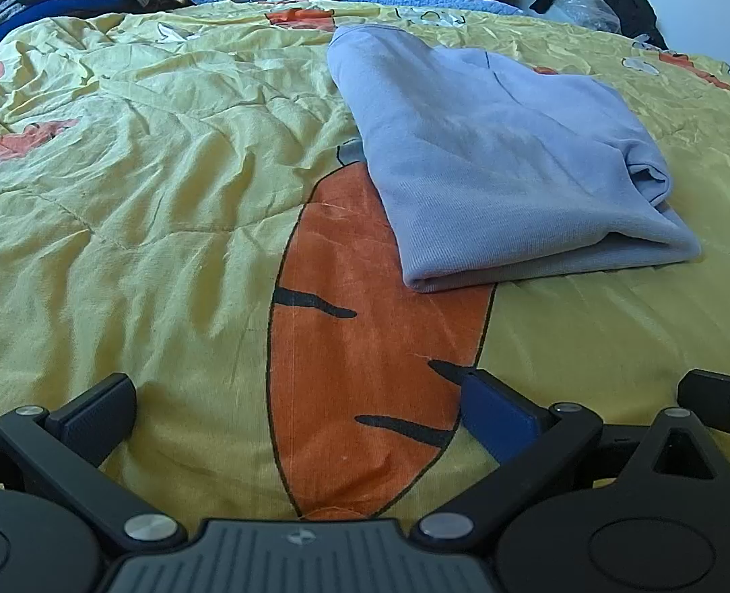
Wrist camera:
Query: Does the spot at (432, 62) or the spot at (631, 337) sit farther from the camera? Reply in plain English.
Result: The spot at (432, 62), it's more distant.
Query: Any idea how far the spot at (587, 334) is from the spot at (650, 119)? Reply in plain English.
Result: Approximately 30.0 cm.
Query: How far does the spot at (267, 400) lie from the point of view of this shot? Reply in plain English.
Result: Its depth is about 14.4 cm.
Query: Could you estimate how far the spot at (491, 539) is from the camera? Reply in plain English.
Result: The spot at (491, 539) sits about 6.5 cm away.
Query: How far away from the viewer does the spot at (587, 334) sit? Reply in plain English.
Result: I'd estimate 17.5 cm.
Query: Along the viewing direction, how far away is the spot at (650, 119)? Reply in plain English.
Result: 36.5 cm.
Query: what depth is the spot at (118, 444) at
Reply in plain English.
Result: Around 12.5 cm.
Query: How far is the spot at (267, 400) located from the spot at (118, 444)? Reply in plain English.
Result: About 4.5 cm apart.
